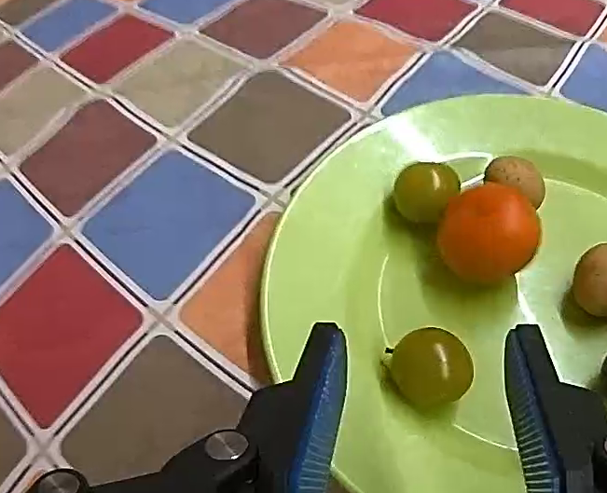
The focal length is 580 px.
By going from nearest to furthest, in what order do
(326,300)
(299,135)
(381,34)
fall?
1. (326,300)
2. (299,135)
3. (381,34)

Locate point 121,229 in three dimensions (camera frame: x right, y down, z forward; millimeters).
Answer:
(-90, -7, 272)

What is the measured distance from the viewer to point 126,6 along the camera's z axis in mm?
411

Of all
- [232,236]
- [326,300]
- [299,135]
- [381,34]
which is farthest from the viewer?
[381,34]

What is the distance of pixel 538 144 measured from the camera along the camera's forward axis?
26.0 centimetres

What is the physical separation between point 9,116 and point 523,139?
31.7 centimetres

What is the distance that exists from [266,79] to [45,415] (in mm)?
221

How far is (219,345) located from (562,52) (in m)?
0.278

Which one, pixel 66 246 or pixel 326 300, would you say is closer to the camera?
pixel 326 300

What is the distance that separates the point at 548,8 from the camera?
0.365 metres

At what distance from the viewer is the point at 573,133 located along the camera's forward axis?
0.849 feet

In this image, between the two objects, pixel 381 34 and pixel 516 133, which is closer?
pixel 516 133

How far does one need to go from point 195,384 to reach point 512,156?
167 millimetres

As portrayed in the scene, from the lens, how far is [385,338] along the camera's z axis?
0.216 m

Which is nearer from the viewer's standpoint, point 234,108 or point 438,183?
point 438,183

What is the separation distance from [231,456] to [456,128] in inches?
8.84

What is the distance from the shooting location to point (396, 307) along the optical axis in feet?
0.737

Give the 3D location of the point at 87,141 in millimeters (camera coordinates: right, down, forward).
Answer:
(-128, -57, 315)

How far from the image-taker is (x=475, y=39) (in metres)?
0.343

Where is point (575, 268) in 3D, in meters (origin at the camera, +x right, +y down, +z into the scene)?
(0.116, 0.011, 0.226)

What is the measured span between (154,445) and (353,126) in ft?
0.618

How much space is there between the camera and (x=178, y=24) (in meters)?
0.381

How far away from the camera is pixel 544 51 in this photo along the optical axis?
330 mm
